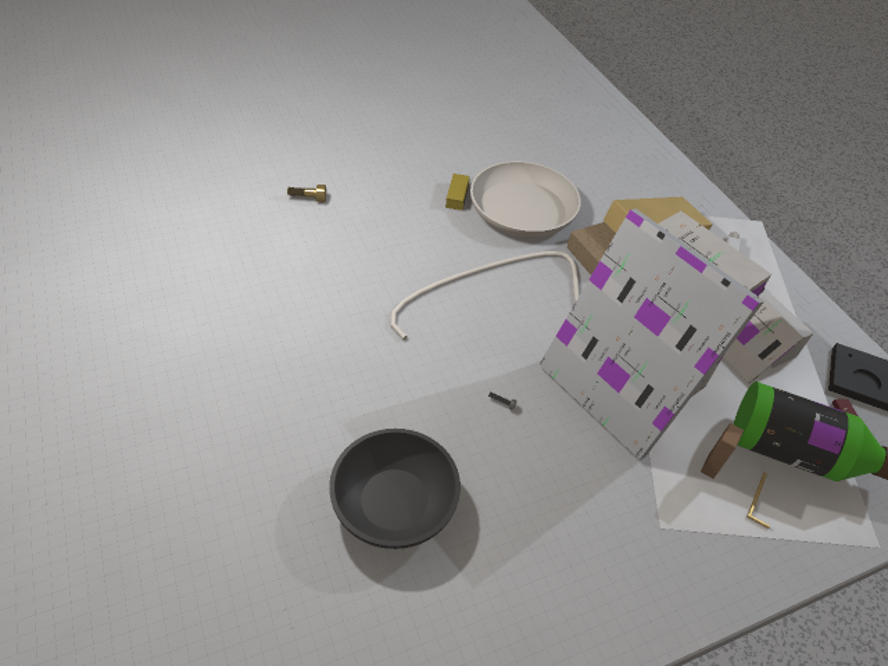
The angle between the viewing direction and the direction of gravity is 41°.
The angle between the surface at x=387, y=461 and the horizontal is 32°.
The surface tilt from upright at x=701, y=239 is 90°.
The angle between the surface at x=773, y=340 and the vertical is 44°.
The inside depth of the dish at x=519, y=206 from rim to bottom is 2.2 centimeters.
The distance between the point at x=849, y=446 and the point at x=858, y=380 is 15.9 centimeters.
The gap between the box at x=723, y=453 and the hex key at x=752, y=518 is 3.9 centimeters.
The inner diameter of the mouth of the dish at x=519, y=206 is 14.0 centimeters.
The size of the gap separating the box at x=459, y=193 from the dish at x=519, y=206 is 0.6 centimeters.
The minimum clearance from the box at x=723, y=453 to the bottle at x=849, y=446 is 1.1 centimeters.
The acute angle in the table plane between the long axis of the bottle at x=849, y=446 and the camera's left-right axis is 23°.
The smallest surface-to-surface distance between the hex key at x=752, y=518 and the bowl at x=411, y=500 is 27.7 centimeters.
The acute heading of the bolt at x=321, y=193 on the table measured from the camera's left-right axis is 1°.
